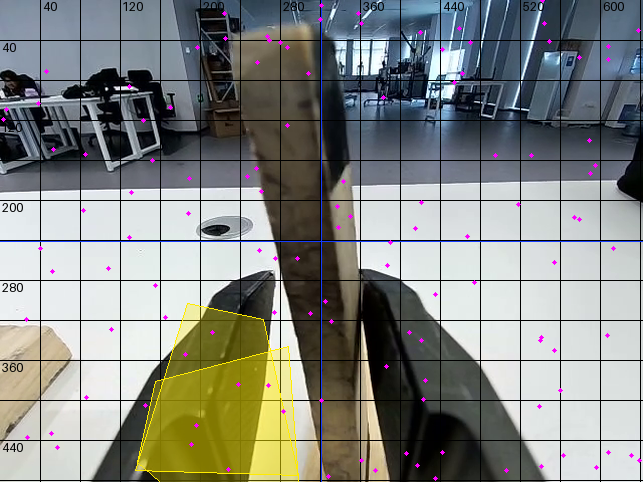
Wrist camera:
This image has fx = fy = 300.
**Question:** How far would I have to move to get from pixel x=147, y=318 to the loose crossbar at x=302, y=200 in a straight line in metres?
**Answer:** 0.193

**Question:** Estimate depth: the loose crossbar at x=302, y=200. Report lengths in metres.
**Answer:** 0.055

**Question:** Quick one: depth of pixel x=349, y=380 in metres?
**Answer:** 0.074

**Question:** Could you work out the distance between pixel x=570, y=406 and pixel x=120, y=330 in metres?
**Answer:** 0.257

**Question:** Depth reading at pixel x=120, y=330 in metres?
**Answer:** 0.195

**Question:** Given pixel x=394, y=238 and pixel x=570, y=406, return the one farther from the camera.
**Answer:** pixel x=394, y=238

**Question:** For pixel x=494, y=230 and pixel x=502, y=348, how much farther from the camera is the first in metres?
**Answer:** 0.133

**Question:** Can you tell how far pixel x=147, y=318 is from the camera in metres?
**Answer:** 0.204

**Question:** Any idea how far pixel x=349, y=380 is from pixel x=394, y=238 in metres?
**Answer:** 0.243

